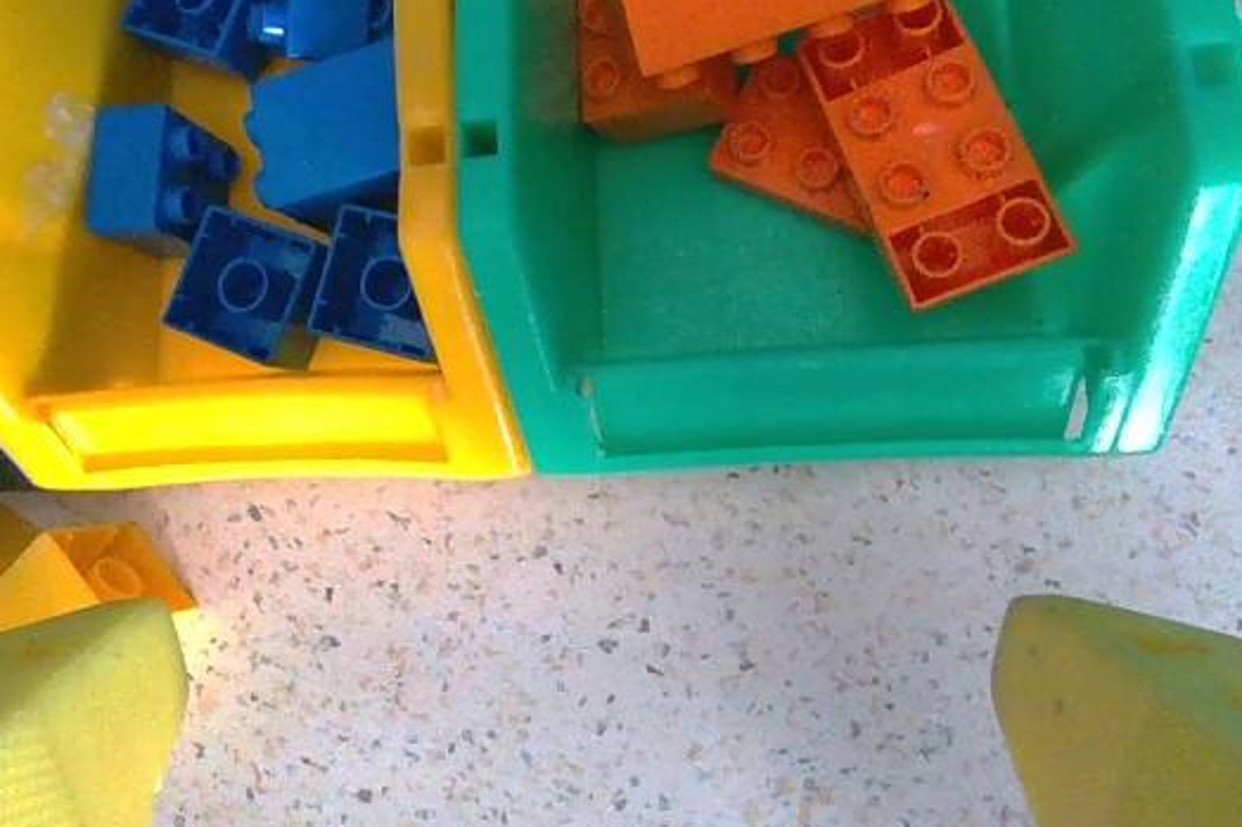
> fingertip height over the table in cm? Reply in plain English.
To bring its tips level with the table, the hand must descend 12.7 cm.
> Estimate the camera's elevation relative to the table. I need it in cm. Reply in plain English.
The lens's height over the table is 22.2 cm.
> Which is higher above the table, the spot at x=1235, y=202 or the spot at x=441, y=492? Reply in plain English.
The one that's higher is the spot at x=1235, y=202.
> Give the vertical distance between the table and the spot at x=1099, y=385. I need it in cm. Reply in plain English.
The spot at x=1099, y=385 is 4.5 cm above the table.
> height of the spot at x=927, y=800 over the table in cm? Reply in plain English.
Measured up from the table, the spot at x=927, y=800 is at 0.0 cm.
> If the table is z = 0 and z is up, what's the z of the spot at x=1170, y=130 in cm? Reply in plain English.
Measured up from the table, the spot at x=1170, y=130 is at 7.4 cm.
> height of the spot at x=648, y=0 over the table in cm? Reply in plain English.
Relative to the table, the height of the spot at x=648, y=0 is 6.7 cm.
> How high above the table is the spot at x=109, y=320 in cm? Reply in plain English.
Relative to the table, the height of the spot at x=109, y=320 is 2.6 cm.
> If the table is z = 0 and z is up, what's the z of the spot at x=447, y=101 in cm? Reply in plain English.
Relative to the table, the height of the spot at x=447, y=101 is 7.9 cm.
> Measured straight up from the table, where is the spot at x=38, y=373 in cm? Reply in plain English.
Measured up from the table, the spot at x=38, y=373 is at 4.6 cm.
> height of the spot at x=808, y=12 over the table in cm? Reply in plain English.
Relative to the table, the height of the spot at x=808, y=12 is 5.7 cm.
